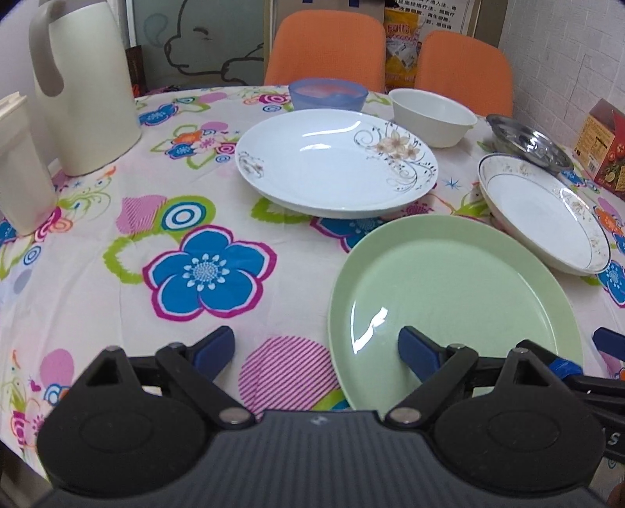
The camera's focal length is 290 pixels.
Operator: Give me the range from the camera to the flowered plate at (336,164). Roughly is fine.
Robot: 27 centimetres.
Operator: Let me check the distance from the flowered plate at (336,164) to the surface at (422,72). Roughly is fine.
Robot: 73 centimetres.
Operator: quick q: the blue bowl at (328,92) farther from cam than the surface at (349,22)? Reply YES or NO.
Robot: NO.
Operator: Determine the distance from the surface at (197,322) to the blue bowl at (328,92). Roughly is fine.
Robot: 35 centimetres.
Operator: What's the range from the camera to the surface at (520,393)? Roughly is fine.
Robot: 6 centimetres.
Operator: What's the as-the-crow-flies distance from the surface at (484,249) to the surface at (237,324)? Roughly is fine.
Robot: 19 centimetres.
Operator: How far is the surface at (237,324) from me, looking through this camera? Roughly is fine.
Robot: 16 centimetres.
